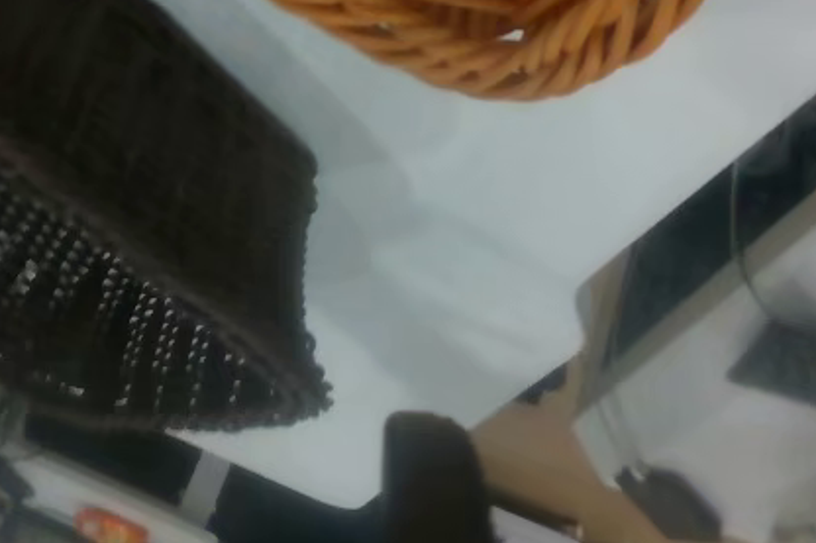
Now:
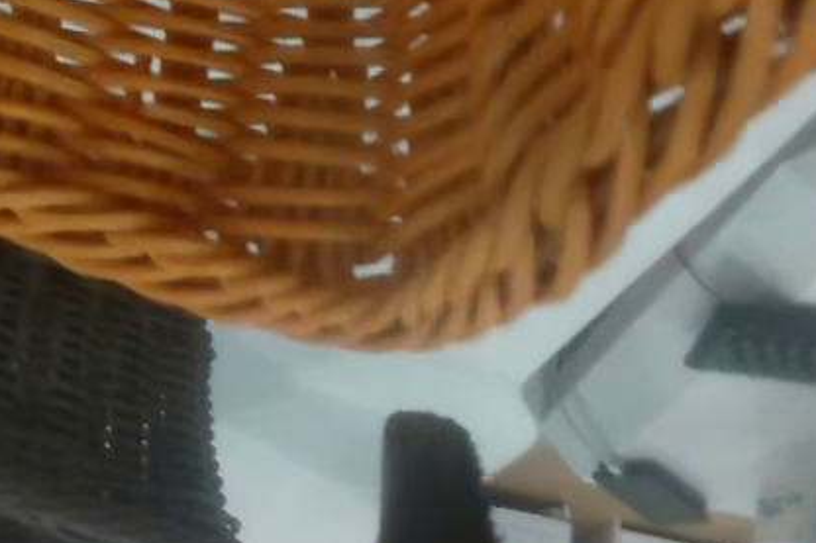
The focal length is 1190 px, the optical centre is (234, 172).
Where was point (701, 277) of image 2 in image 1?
[759, 294]
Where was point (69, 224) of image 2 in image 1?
out of view
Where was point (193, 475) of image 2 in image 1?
[287, 294]
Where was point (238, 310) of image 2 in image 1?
[402, 55]
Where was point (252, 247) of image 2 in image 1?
[421, 8]
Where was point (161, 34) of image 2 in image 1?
out of view
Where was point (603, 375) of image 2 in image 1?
[643, 378]
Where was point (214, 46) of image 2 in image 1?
out of view
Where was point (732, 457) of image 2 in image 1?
[755, 482]
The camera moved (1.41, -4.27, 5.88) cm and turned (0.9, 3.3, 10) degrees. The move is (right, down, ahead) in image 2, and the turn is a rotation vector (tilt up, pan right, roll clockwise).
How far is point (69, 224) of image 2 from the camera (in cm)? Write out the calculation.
Same point in image 1: out of view, so can't triangulate
Estimated depth ≈ 16.8 cm
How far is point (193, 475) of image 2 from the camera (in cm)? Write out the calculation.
Same point in image 1: (287, 294)
Lens distortion: small
Corrected for the turn = (287, 294) rotated by (-0.9, -3.3, -10) degrees = (241, 308)
Disparity in y = 308 - 475 = -167 px
Pixels from centre = 308 - 172 = 136 px
Depth = (focal length × move down - pixels from centre × move ahead) / disparity = (1190 × (-4.27) - 136 × 5.88) / (-167) = (-5081.3 - 799.68) / (-167) = -5880.98 / (-167) = 35.2 cm
